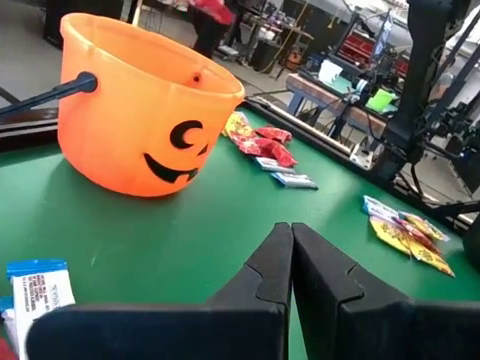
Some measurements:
### How far must the jaws travel forward to reach the level of the orange bucket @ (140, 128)?
A. 17.2 cm B. 112.0 cm C. 59.9 cm D. 32.1 cm
A. 17.2 cm

### In the wrist cam, what up/down offset separates the end effector's pointing axis from the orange bucket in cm?
up: 0.6 cm

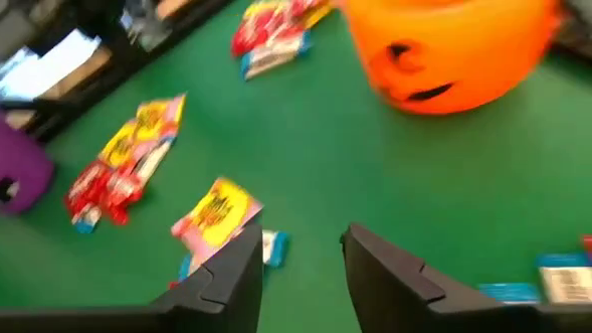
### How far must the jaws travel forward to reach the level of the orange pumpkin-face bucket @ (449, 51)?
A. 9.8 cm B. 15.4 cm
B. 15.4 cm

### In the wrist cam, what up/down offset separates the end effector's pointing axis from the orange pumpkin-face bucket?
A. up: 6.1 cm B. down: 6.1 cm
A. up: 6.1 cm

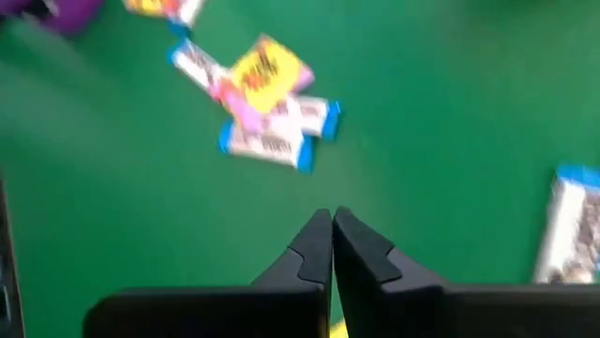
### How far must the jaws travel forward to reach the level of the yellow packet @ (265, 71)?
A. 34.4 cm B. 21.5 cm C. 13.4 cm D. 8.3 cm
B. 21.5 cm

### In the wrist cam, what up/down offset separates the end effector's pointing axis from the yellow packet @ (265, 71)?
A. down: 4.1 cm B. up: 4.1 cm
B. up: 4.1 cm

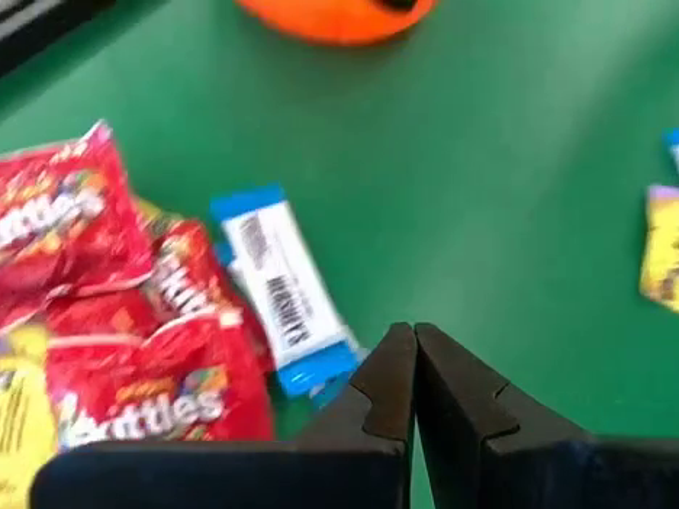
### How far must the jaws travel forward to reach the level of the red candy packet @ (25, 218)?
A. 30.8 cm B. 16.3 cm C. 8.7 cm
C. 8.7 cm

### In the wrist cam, what up/down offset separates the end effector's pointing axis from the red candy packet @ (25, 218) in cm?
up: 0.9 cm

